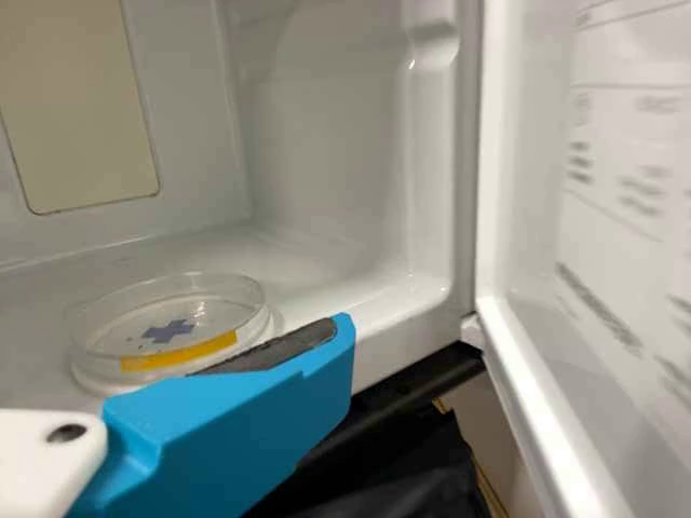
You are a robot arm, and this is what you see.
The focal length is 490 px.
Taking depth into account, what's the distance between the point at (432, 439) and the point at (461, 334)? [inches] Format: JSON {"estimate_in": 2.4}
From the viewpoint of this shot, is the point at (479, 81) under 13 inches away? Format: JSON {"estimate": true}
Based on this photo, what's the distance between the point at (479, 81) and the point at (457, 340)? [inches] Format: JSON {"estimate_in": 5.6}
